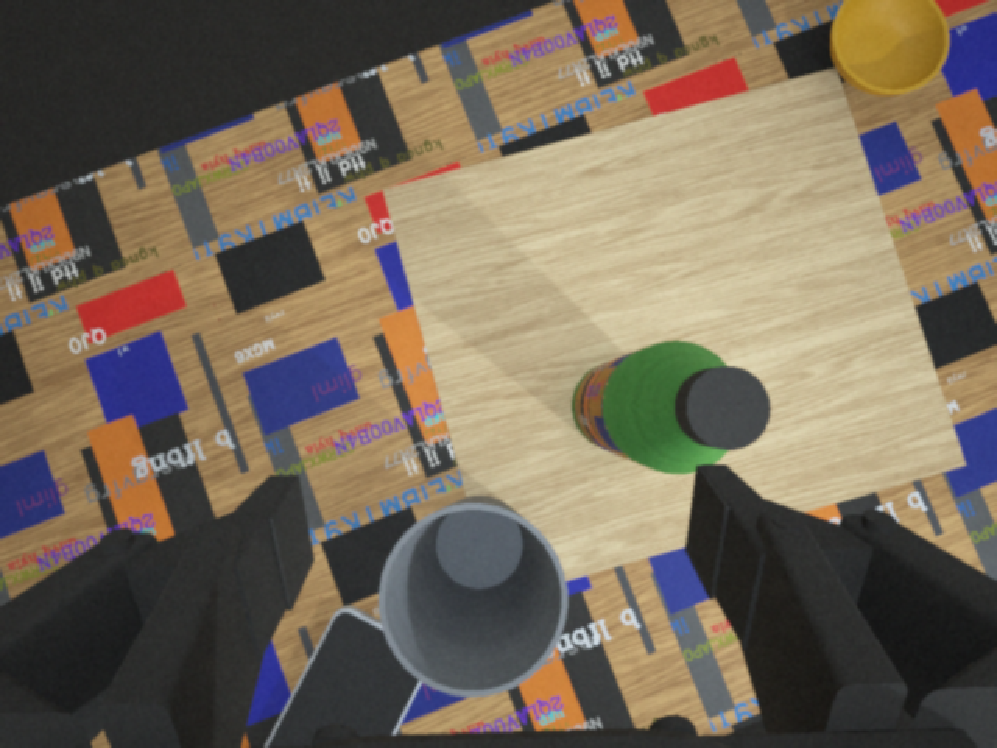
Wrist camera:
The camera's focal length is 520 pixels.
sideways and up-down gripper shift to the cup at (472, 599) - Left 0.014 metres / down 0.188 metres
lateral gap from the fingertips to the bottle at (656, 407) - Right 0.066 metres
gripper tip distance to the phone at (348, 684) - 0.305 metres
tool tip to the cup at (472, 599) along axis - 0.167 metres
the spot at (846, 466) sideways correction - Right 0.241 metres
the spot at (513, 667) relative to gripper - Right 0.008 metres / down 0.162 metres / forward 0.096 metres
